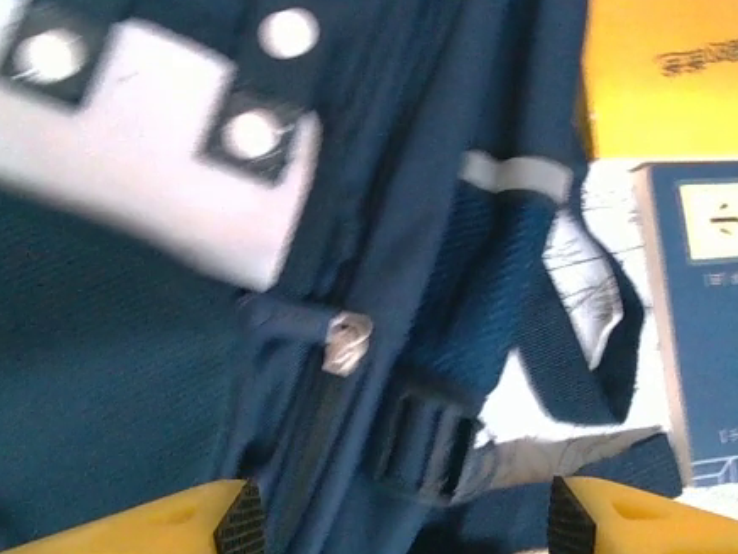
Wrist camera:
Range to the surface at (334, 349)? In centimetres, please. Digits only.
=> 19.7
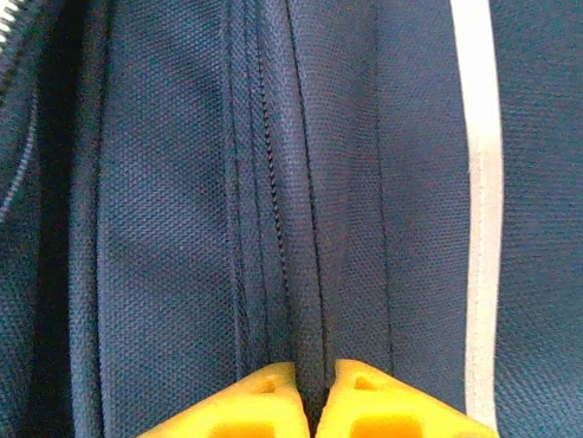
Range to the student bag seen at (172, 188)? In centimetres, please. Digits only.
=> 9.4
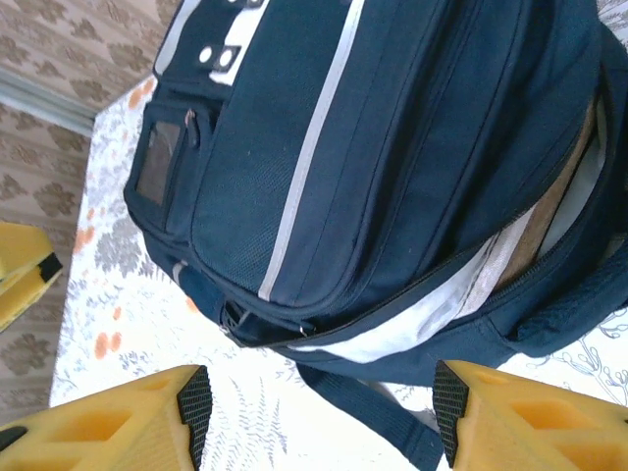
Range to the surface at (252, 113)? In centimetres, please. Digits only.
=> 26.6
